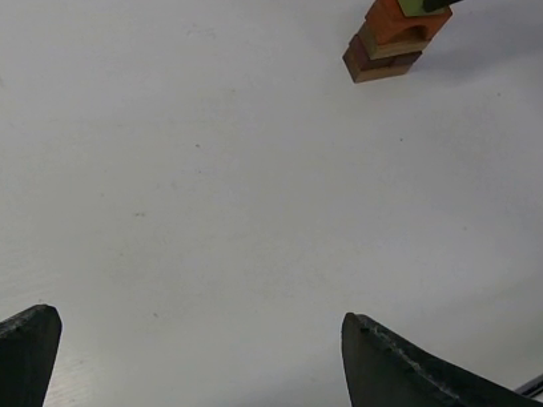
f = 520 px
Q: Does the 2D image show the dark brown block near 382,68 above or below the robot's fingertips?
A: Above.
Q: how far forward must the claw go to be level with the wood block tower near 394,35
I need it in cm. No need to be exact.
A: 34cm.
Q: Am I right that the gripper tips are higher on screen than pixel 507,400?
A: Yes.
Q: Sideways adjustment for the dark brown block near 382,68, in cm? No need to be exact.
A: 15cm right.
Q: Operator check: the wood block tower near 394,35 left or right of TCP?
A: Right.
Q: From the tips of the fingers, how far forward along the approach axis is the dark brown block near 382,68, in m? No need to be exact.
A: 0.36m.
